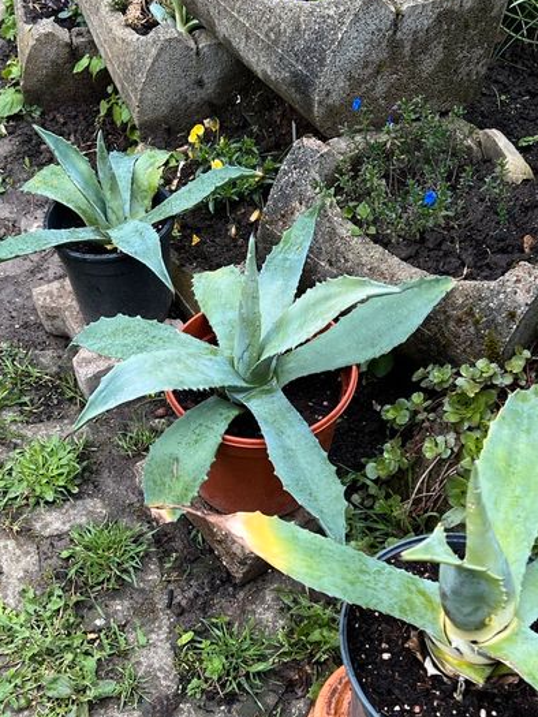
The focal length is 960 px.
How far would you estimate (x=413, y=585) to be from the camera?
1537 mm

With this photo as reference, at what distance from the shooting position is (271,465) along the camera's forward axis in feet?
7.01

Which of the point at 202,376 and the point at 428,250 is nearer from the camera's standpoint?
the point at 202,376

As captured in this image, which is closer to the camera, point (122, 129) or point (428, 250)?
point (428, 250)

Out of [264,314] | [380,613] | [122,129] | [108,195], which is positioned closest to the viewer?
[380,613]

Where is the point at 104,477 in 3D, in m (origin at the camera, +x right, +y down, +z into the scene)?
(-0.44, 0.32, 2.51)

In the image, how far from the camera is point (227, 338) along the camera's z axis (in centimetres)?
209

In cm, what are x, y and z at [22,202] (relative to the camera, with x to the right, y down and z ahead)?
(-85, -53, 332)

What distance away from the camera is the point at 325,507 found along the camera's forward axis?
1869mm

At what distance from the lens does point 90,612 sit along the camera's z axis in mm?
2233

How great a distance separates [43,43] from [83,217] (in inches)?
43.0

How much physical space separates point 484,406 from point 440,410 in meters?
0.15

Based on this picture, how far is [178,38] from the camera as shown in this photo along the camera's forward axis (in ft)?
9.28

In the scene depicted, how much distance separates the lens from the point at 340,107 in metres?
2.51

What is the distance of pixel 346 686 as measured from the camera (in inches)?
76.1

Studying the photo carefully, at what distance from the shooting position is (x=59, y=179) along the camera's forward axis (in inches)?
101

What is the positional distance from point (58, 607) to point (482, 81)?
179 centimetres

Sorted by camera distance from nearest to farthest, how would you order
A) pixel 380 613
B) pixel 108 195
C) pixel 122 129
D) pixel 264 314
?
1. pixel 380 613
2. pixel 264 314
3. pixel 108 195
4. pixel 122 129

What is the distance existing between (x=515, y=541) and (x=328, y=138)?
4.55 ft

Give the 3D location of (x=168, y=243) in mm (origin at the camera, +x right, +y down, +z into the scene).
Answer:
(-275, -309, 2639)

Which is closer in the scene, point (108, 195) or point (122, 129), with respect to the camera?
point (108, 195)

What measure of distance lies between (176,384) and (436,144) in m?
1.02

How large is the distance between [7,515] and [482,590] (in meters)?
1.42
